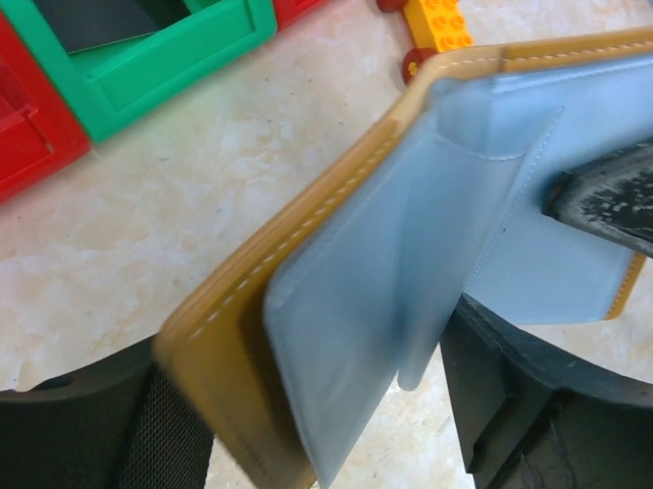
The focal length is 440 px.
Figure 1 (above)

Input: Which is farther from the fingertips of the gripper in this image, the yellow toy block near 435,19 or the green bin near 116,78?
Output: The yellow toy block
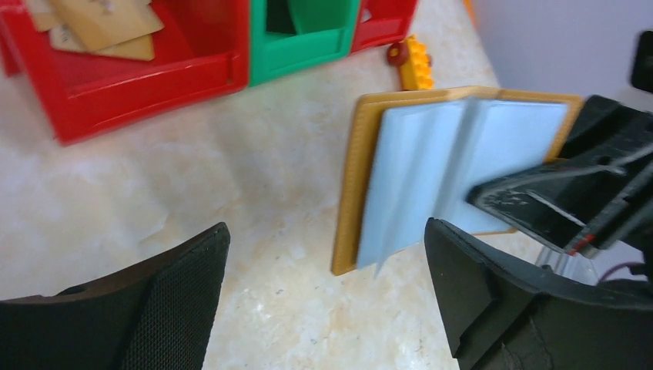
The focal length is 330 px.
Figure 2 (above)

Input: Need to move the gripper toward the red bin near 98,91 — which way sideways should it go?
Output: Left
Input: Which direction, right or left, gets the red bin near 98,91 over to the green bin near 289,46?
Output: Right
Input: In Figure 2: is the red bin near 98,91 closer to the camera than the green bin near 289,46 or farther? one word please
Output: Closer
